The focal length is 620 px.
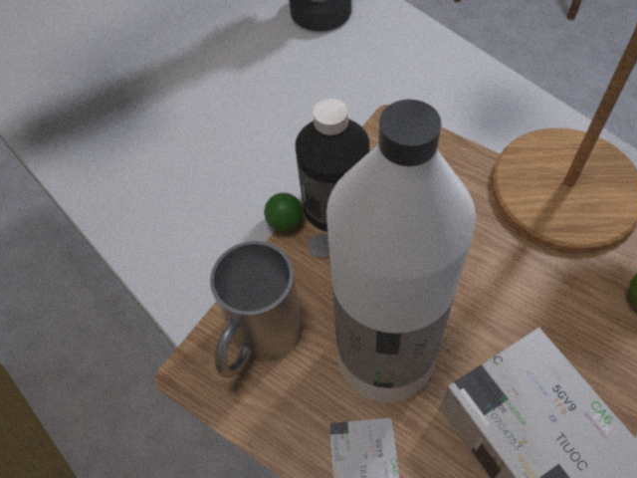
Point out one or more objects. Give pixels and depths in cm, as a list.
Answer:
- ball (283, 212): 60.8 cm
- bottle (326, 156): 54.7 cm

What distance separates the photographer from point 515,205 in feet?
2.049

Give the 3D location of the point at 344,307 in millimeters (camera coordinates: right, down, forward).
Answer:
(18, 46, 415)

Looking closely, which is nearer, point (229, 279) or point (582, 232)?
point (229, 279)

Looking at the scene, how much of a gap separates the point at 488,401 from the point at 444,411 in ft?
0.196

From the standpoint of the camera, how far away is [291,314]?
518 millimetres

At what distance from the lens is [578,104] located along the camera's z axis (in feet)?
6.016

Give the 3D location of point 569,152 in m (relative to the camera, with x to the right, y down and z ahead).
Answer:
(0.269, -0.092, 0.656)

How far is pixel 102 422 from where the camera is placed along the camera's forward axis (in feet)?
4.631

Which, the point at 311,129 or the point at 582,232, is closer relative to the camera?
the point at 311,129

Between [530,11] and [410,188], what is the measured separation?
200.7 centimetres

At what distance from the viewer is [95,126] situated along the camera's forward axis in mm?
731

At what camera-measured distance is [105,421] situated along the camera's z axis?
1.412 metres

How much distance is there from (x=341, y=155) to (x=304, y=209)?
0.109 m

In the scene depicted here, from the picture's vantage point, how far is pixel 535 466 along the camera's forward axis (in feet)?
1.470

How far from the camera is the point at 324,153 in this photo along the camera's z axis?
546mm

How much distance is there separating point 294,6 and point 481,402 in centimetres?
54.2

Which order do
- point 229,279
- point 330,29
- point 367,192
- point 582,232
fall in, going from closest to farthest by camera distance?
1. point 367,192
2. point 229,279
3. point 582,232
4. point 330,29
